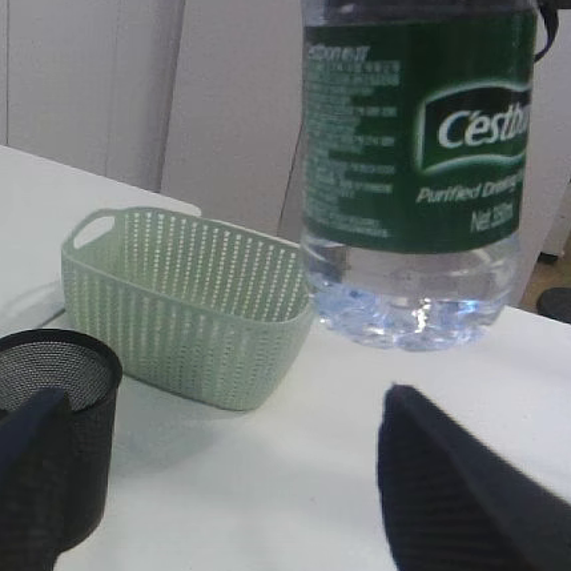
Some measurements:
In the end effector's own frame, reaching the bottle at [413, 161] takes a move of 4cm to the right, 4cm up and 5cm forward.
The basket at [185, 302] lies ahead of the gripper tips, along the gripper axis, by 33cm.
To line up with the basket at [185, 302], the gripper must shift left.
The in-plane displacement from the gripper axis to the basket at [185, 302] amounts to 2cm to the left and 13cm down.
